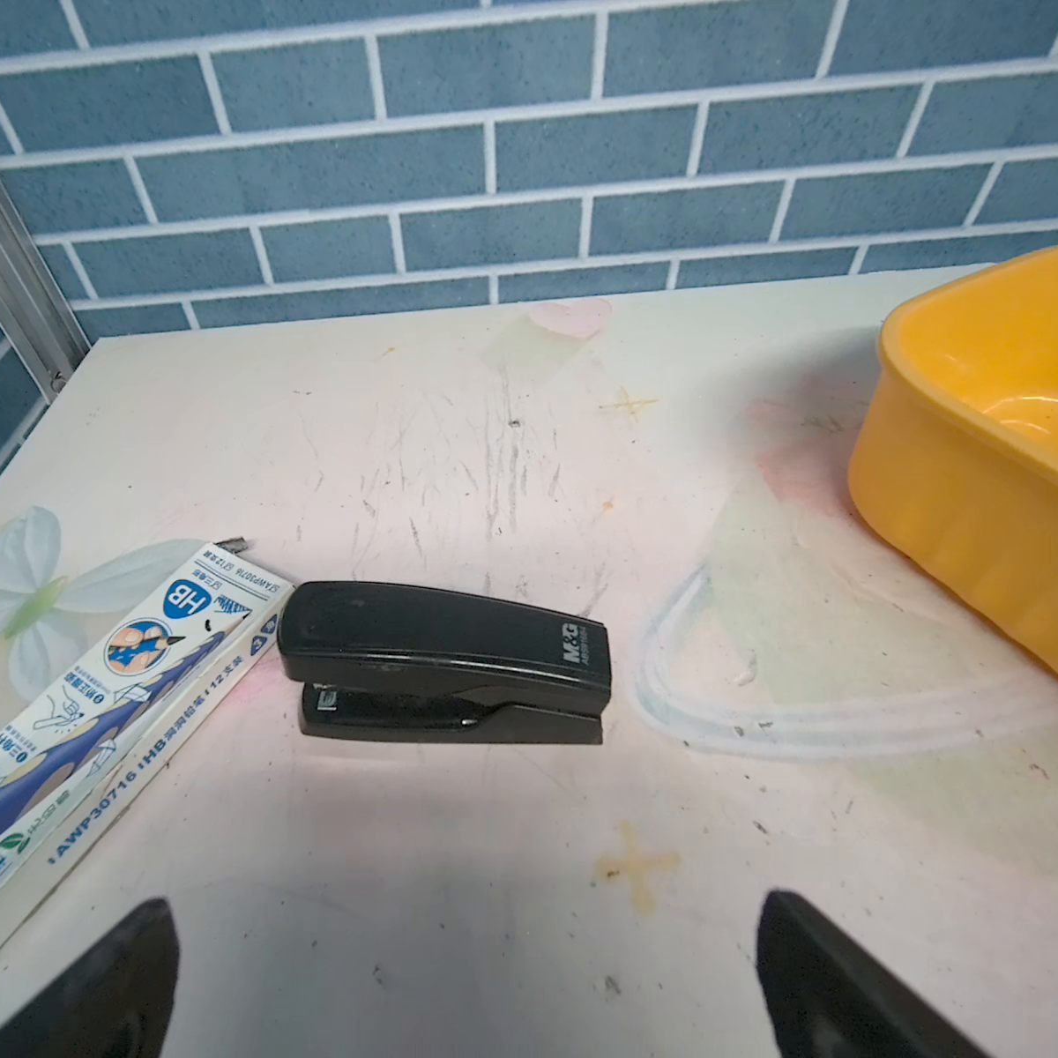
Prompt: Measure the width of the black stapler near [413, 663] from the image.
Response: 46 millimeters.

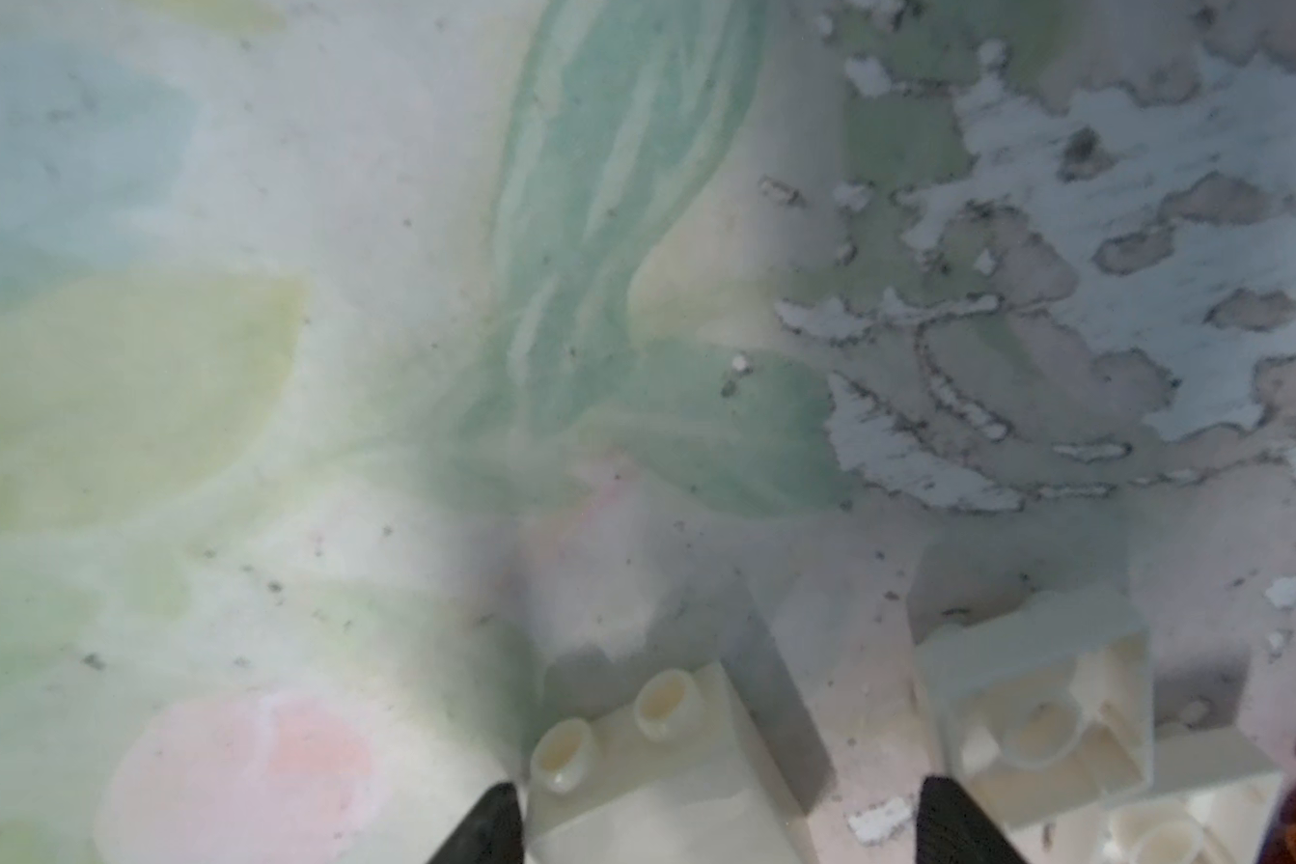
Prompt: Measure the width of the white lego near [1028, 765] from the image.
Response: 35 millimeters.

